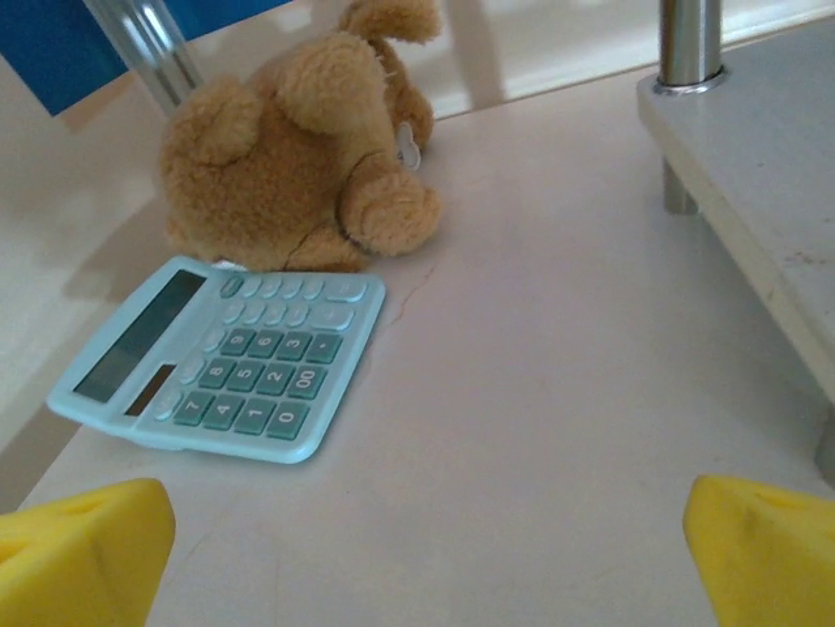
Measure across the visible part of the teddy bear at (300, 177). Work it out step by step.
Actual size ≈ 12.4 cm
Opposite edges: (300, 45), (301, 271)
Size in pixels = √((301 - 300)² + (271 - 45)²) = 226 px
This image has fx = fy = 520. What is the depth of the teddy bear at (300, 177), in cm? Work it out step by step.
Depth = focal length · actual size / size in pixels = 520 · 12.4 / 226 = 28.5 cm
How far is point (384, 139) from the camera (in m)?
0.315
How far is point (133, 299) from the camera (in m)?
0.296
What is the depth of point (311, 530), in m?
0.199
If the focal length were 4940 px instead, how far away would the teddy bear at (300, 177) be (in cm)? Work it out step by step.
Depth = focal length · actual size / size in pixels = 4940 · 12.4 / 226 = 271.0 cm
